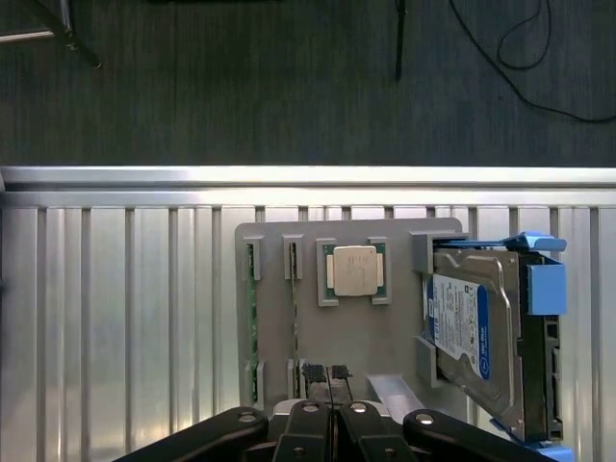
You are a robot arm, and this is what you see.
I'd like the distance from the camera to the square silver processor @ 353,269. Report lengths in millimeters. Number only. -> 330
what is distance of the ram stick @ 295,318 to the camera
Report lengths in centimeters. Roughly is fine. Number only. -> 34
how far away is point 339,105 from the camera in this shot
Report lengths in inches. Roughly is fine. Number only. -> 47
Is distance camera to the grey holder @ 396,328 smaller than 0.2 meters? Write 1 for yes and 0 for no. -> 0
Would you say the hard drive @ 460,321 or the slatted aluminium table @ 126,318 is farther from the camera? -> slatted aluminium table
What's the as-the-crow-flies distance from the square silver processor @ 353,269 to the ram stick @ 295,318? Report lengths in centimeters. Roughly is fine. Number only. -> 7
